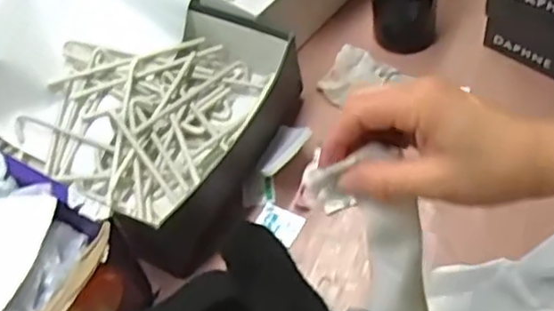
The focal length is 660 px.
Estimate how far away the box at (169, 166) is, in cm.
72.0
